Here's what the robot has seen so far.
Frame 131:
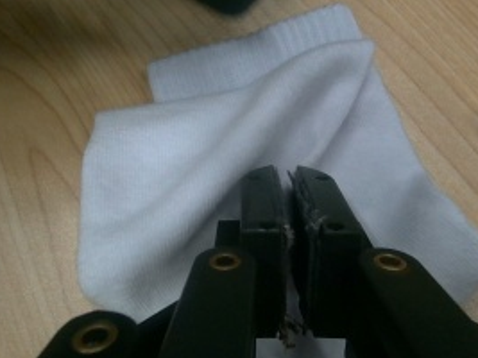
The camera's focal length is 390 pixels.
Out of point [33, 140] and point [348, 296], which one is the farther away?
Point [33, 140]

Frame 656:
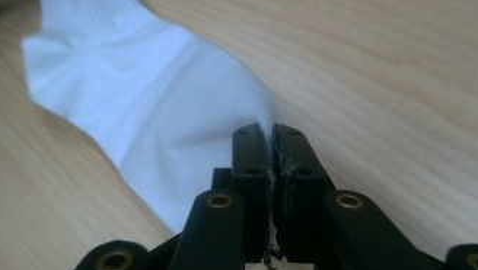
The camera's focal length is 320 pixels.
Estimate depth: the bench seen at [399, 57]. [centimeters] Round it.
18 centimeters

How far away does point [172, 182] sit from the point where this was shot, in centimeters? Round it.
16 centimeters

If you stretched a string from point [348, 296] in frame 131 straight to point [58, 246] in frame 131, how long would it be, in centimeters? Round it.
9 centimeters

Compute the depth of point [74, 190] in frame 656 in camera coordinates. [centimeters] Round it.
18 centimeters

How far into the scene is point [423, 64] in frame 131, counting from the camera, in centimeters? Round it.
13 centimeters

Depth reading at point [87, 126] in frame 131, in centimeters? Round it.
13 centimeters

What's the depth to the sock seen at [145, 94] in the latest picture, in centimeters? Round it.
19 centimeters

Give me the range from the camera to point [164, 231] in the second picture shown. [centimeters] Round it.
16 centimeters

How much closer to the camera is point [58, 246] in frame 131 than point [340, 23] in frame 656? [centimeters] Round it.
7 centimeters

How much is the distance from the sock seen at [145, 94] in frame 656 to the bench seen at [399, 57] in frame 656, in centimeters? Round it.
15 centimeters

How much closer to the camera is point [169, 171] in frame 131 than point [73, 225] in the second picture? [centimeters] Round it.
7 centimeters

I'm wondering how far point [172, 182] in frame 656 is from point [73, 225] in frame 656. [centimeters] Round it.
6 centimeters

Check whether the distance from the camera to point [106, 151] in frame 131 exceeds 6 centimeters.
Yes

